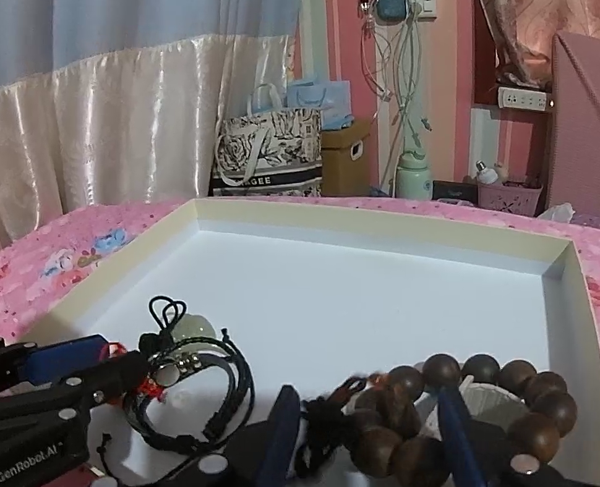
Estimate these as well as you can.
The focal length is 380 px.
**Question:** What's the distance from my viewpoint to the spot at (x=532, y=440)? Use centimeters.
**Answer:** About 8.8 centimeters

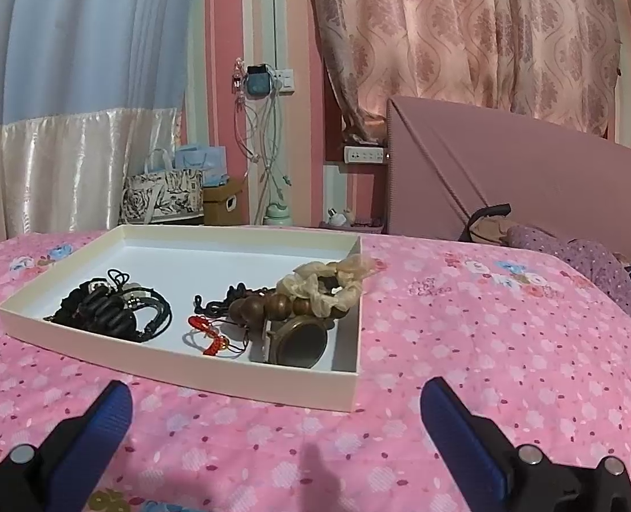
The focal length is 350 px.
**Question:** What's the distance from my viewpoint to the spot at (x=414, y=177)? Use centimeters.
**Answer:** About 116.8 centimeters

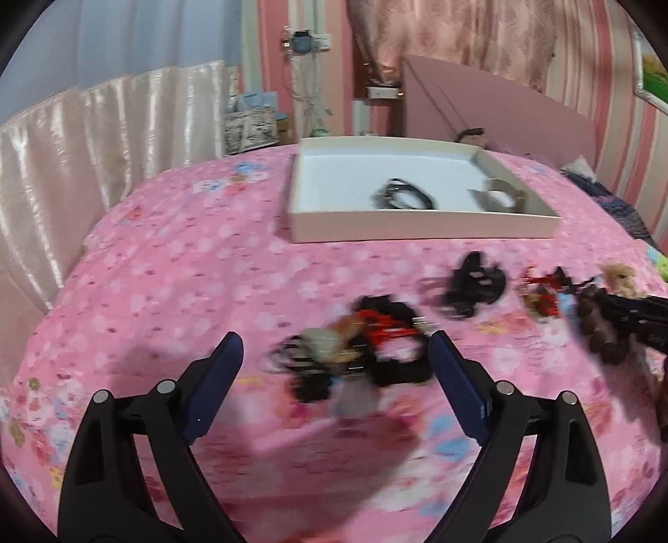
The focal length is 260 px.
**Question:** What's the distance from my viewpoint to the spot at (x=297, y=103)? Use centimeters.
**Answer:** About 107.2 centimeters

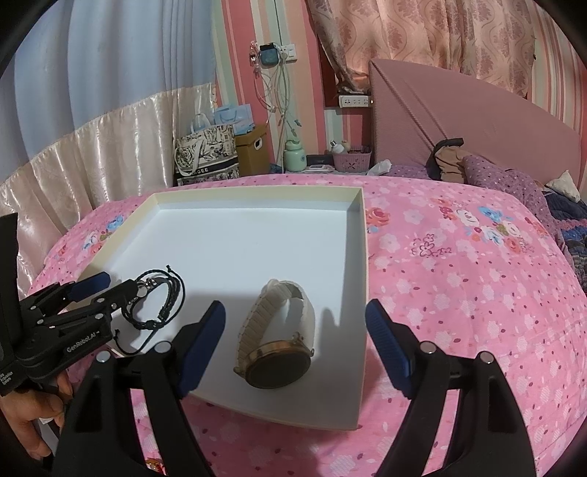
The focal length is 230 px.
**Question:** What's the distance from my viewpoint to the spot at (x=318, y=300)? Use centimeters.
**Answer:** About 18.6 centimeters

